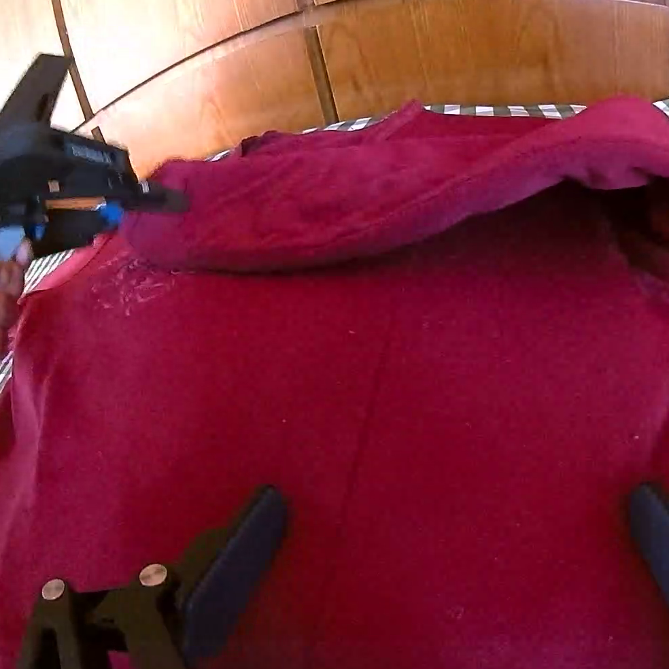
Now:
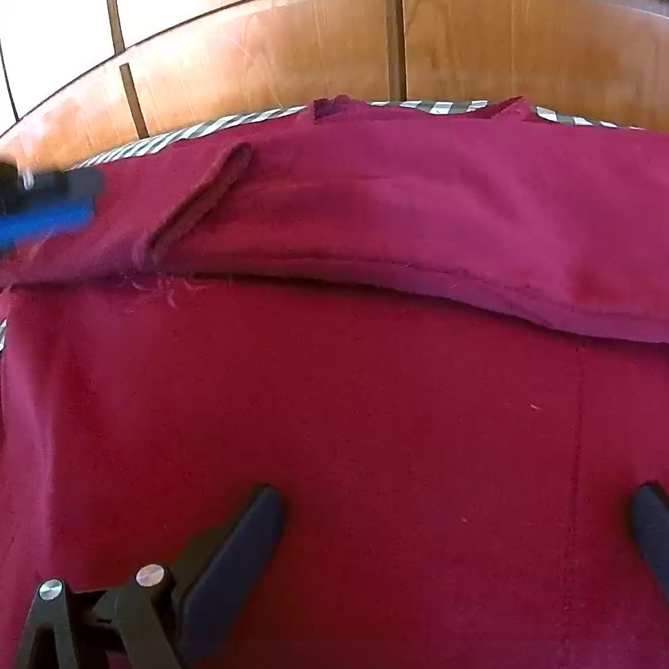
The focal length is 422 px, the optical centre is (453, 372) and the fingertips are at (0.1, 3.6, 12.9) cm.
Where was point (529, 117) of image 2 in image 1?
[422, 118]
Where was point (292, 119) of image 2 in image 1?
[227, 157]
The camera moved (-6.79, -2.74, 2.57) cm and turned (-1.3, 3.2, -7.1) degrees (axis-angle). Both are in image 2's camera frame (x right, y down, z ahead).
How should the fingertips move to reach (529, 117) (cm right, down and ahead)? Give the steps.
Match in image 1: (422, 118)
Lens distortion: too large to triangulate
Estimated depth ≈ 23.9 cm
Right of the camera ≈ 5.0 cm
Down from the camera ≈ -16.8 cm
From the fingertips = (right, down, depth) - fingertips = (5.0, -16.8, 23.9) - (0.1, 3.6, 12.9) = (4.9, -20.4, 11.0) cm
Between the fingers? no
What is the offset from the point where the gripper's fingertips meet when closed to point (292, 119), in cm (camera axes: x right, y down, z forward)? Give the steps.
Match in image 1: (227, 157)
Lens distortion: too large to triangulate
Estimated depth ≈ 23.3 cm
Right of the camera ≈ -10.9 cm
Down from the camera ≈ -17.1 cm
From the fingertips = (right, down, depth) - fingertips = (-10.9, -17.1, 23.3) - (0.1, 3.6, 12.9) = (-11.0, -20.7, 10.4) cm
Between the fingers? no
